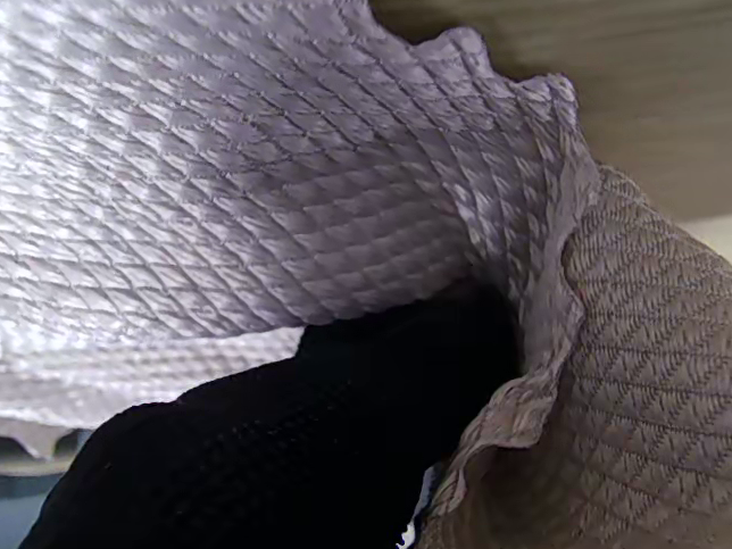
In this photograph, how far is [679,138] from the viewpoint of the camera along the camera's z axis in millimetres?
95

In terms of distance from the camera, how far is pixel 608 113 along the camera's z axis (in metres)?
0.084

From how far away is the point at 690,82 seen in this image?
8.0 cm

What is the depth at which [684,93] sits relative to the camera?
0.273 ft
